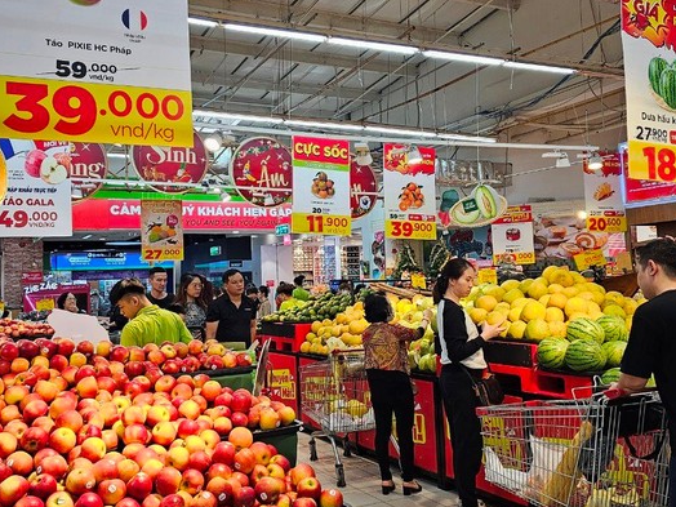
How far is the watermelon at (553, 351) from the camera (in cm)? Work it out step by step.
Opposite edges: (553, 336), (553, 370)
Actual size ≈ 22.2 cm
Size in pixels = 370 - 336 = 34 px
Focal length ≈ 640 px
Depth = focal length · actual size / size in pixels = 640 · 22.2 / 34 = 417.9 cm
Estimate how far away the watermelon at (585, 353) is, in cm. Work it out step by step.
Opposite edges: (564, 356), (606, 356)
Actual size ≈ 26.7 cm
Size in pixels = 606 - 564 = 42 px
Depth = focal length · actual size / size in pixels = 640 · 26.7 / 42 = 406.9 cm
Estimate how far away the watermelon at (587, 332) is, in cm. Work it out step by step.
Opposite edges: (565, 328), (604, 332)
Actual size ≈ 26.1 cm
Size in pixels = √((604 - 565)² + (332 - 328)²) = 39 px
Depth = focal length · actual size / size in pixels = 640 · 26.1 / 39 = 428.3 cm
